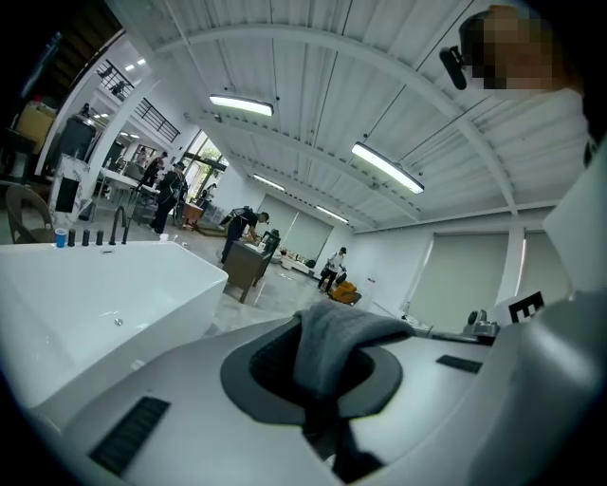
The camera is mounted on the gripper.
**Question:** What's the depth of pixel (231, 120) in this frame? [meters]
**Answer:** 2.4

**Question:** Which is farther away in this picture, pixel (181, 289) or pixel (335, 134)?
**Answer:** pixel (335, 134)

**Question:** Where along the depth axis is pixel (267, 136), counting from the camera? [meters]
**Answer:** 2.4

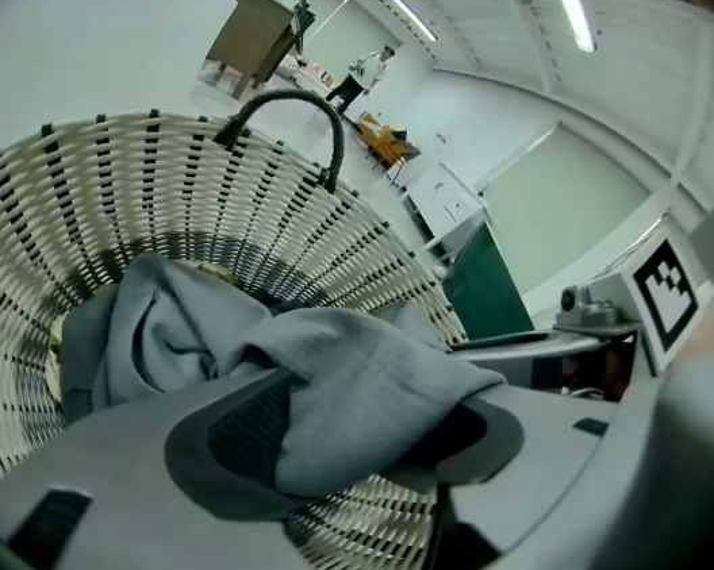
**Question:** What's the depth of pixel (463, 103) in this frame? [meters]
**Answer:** 2.7

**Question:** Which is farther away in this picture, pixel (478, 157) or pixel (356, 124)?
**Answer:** pixel (356, 124)

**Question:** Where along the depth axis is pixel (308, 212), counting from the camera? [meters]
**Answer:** 0.2

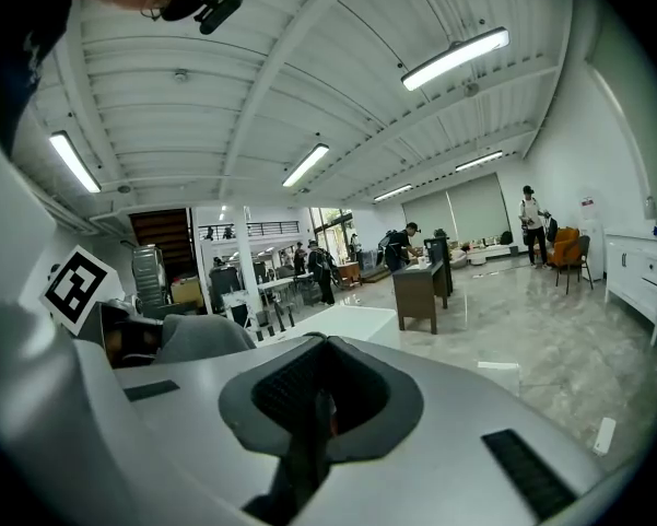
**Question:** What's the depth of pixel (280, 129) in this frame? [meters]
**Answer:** 1.8

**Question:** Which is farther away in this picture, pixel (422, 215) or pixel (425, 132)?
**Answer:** pixel (422, 215)

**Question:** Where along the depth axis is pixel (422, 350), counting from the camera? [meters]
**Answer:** 1.4

